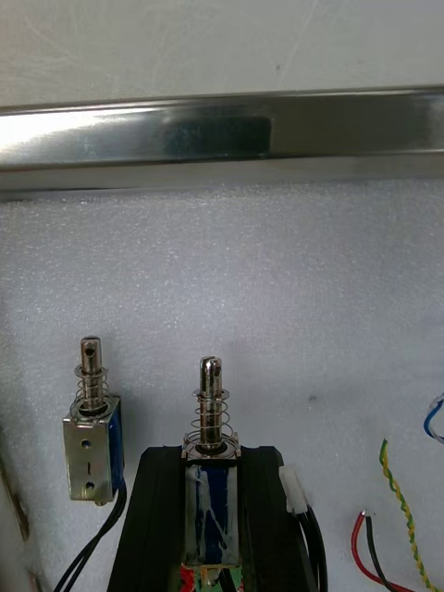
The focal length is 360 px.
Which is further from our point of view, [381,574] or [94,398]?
[381,574]

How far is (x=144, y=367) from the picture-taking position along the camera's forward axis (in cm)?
11.7

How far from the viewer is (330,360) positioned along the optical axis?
0.117 m

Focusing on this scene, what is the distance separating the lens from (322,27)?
9.2 centimetres

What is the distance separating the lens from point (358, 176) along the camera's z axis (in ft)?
0.300

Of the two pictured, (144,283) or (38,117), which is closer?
(38,117)

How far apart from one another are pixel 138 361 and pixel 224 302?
0.034 m

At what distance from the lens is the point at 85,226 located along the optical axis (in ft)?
0.340

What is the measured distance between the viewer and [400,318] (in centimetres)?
11.2

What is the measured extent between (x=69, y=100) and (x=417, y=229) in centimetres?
10.3

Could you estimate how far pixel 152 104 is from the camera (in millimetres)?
69

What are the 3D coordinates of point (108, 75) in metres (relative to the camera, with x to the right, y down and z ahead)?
(-0.028, -0.056, 0.095)

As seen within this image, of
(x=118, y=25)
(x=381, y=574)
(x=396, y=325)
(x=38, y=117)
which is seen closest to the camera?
(x=38, y=117)

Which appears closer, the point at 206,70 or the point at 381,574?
the point at 206,70

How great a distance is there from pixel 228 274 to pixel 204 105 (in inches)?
1.98

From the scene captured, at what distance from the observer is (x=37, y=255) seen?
106 millimetres

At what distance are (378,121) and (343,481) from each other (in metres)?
0.121

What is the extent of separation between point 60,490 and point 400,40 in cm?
17.9

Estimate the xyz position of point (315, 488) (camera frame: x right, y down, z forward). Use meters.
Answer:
(0.038, 0.074, 0.132)

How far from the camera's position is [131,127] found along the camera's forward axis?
0.069 m

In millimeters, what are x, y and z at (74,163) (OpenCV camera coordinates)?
(-28, -25, 72)

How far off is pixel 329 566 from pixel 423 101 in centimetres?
16.5

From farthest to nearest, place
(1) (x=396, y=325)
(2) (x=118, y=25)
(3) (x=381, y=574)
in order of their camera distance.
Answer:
1. (3) (x=381, y=574)
2. (1) (x=396, y=325)
3. (2) (x=118, y=25)
